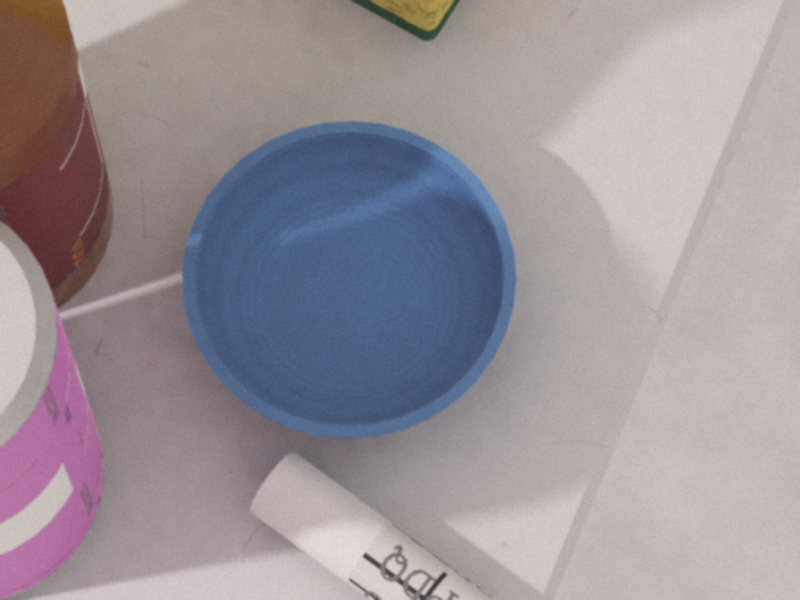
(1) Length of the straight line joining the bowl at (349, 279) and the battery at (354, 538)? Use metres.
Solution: 0.07 m.
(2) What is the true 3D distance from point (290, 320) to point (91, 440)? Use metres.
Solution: 0.07 m.
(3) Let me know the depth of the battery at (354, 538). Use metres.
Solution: 0.75 m.
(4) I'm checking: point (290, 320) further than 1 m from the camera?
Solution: No.
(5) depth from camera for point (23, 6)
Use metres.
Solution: 0.68 m.
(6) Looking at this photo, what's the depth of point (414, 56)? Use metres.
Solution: 0.81 m.
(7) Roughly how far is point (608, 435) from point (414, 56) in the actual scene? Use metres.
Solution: 0.11 m.
